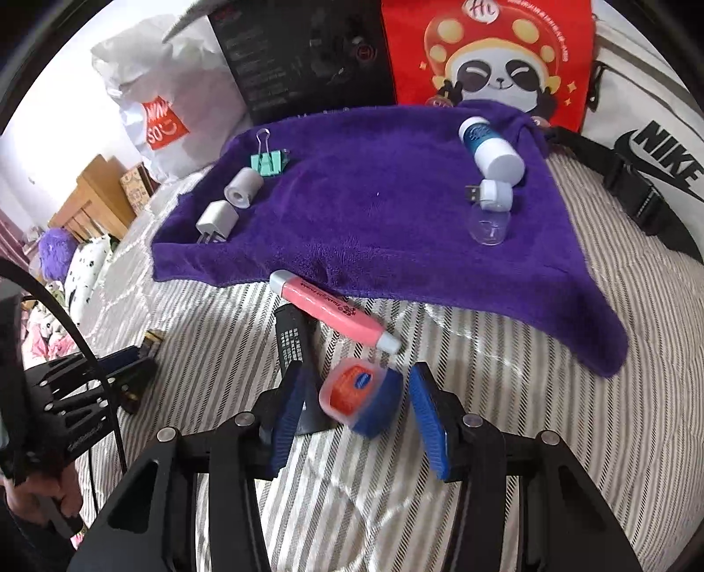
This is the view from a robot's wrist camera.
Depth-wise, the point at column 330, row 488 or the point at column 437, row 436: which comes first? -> point at column 437, row 436
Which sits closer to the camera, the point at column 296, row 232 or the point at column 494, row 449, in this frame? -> point at column 494, row 449
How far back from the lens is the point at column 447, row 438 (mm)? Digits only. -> 69
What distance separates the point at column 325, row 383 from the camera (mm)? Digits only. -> 127
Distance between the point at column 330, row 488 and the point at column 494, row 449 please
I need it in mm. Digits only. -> 93
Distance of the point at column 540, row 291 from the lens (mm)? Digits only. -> 113
